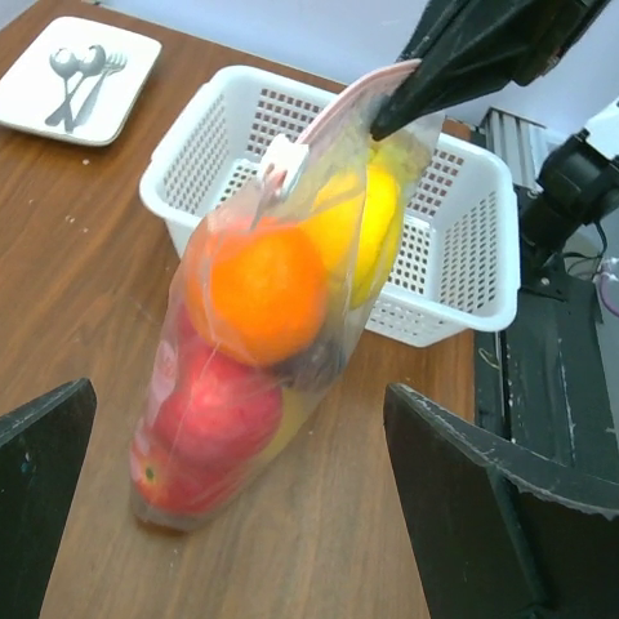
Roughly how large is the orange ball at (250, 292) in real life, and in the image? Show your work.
Physical span ≈ 6.8 cm
Endpoints: (185, 295), (326, 289)
Apparent span = √((326 − 185)² + (295 − 289)²) = 141 px
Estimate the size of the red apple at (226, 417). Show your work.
Physical span ≈ 6.0 cm
Endpoints: (174, 390), (269, 440)
Apparent span = √((269 − 174)² + (440 − 390)²) = 107 px
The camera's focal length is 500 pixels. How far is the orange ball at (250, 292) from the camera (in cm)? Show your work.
Depth = focal length × physical span ÷ apparent span = 500 × 6.8 ÷ 141 = 24.1 cm
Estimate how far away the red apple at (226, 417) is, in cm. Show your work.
Depth = focal length × physical span ÷ apparent span = 500 × 6.0 ÷ 107 = 28.0 cm
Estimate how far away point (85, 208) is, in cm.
54.6
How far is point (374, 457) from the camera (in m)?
0.45
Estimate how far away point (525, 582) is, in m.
0.07
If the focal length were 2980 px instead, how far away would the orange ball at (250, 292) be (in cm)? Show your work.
Depth = focal length × physical span ÷ apparent span = 2980 × 6.8 ÷ 141 = 143.7 cm
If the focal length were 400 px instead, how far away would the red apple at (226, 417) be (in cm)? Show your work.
Depth = focal length × physical span ÷ apparent span = 400 × 6.0 ÷ 107 = 22.4 cm
